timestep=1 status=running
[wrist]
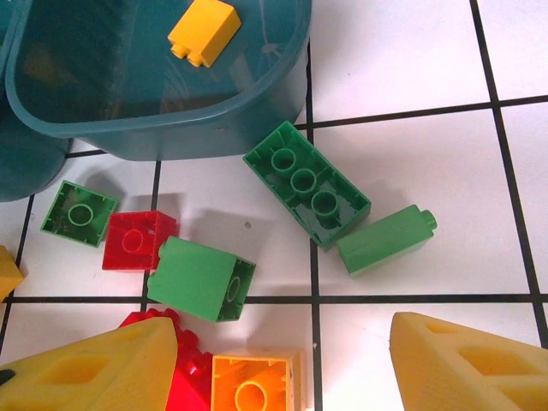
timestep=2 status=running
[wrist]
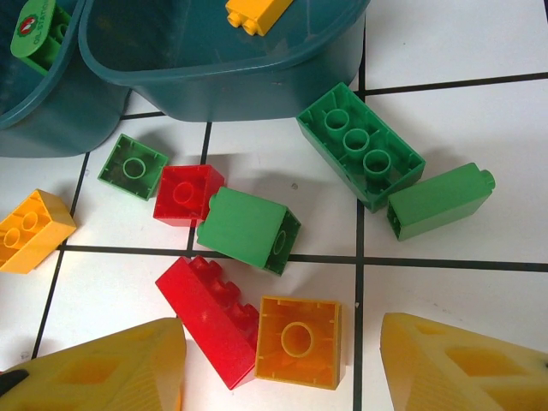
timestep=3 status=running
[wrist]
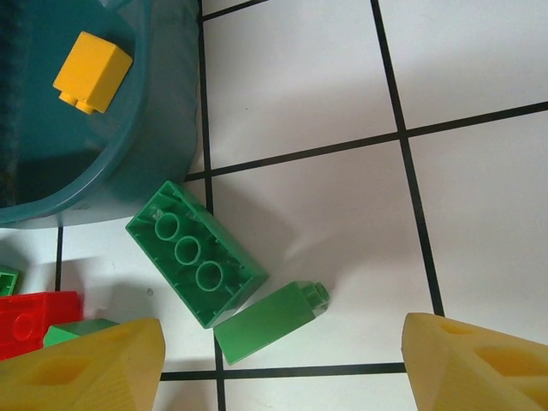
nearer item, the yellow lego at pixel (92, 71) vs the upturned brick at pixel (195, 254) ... The upturned brick.
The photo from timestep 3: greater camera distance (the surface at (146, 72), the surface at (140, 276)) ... The surface at (140, 276).
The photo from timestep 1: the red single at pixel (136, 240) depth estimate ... 7.3 inches.
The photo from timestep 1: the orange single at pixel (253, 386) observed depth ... 5.3 inches.
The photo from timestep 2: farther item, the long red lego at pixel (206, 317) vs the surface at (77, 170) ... The surface at (77, 170).
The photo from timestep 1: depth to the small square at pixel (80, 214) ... 8.0 inches.
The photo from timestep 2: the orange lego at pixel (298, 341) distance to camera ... 5.4 inches.
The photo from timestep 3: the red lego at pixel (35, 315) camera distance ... 6.6 inches.
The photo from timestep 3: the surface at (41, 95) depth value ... 8.9 inches.
